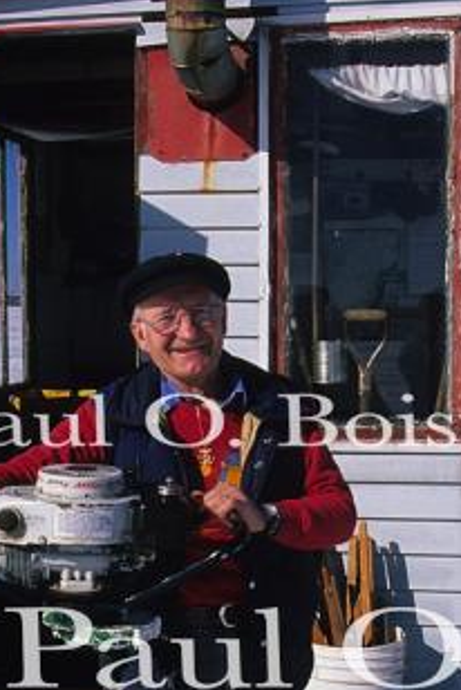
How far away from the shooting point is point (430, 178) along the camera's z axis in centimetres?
435

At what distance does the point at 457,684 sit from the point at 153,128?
2562mm

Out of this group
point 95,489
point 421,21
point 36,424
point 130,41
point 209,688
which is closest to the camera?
point 95,489

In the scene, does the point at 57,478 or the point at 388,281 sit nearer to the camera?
the point at 57,478

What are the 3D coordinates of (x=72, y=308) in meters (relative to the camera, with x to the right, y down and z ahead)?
(-1.27, -0.30, 8.74)

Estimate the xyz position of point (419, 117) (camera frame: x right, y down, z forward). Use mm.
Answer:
(758, -908, 4346)

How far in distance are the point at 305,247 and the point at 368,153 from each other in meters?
0.45

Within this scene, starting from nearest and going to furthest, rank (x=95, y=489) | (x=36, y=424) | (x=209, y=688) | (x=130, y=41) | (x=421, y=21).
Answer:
1. (x=95, y=489)
2. (x=209, y=688)
3. (x=421, y=21)
4. (x=130, y=41)
5. (x=36, y=424)

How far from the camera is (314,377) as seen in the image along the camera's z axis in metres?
4.41

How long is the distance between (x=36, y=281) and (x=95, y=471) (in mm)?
5923

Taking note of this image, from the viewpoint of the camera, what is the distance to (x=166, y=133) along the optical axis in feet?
14.3

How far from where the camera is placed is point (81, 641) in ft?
7.67

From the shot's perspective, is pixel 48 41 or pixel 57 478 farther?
pixel 48 41

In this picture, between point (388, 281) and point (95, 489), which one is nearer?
point (95, 489)

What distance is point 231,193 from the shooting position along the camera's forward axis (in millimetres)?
4351

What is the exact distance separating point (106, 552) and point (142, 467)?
2.04 feet

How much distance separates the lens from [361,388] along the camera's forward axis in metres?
4.41

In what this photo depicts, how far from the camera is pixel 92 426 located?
305 cm

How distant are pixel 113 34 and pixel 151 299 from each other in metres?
1.95

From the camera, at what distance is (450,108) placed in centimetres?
431

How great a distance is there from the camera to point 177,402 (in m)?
2.99

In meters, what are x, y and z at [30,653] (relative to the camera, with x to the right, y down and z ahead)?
(-0.85, 1.30, 4.52)

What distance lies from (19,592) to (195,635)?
69 cm
